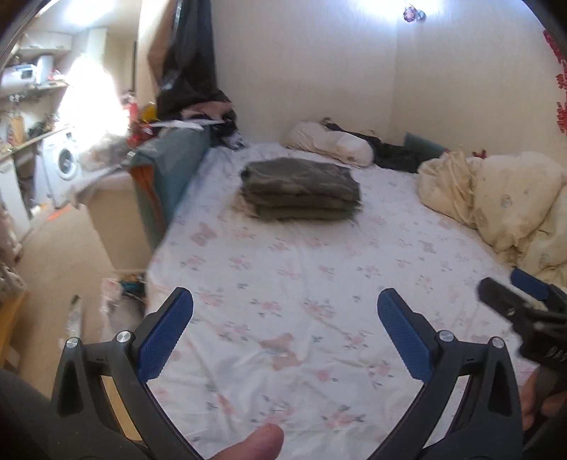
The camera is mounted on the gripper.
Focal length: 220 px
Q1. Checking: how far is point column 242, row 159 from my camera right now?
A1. Approx. 1064 millimetres

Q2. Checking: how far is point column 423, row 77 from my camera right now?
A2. Approx. 1107 millimetres

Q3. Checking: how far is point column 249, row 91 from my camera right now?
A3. Approx. 1316 millimetres

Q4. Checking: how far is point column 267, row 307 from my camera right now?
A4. Approx. 345 millimetres

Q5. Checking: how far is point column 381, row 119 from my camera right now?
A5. Approx. 1610 millimetres

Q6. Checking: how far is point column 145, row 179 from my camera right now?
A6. Approx. 374 millimetres

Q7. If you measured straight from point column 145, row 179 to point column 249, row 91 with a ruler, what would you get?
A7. Approx. 1275 millimetres

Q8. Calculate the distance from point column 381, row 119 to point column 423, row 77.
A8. Approx. 579 millimetres

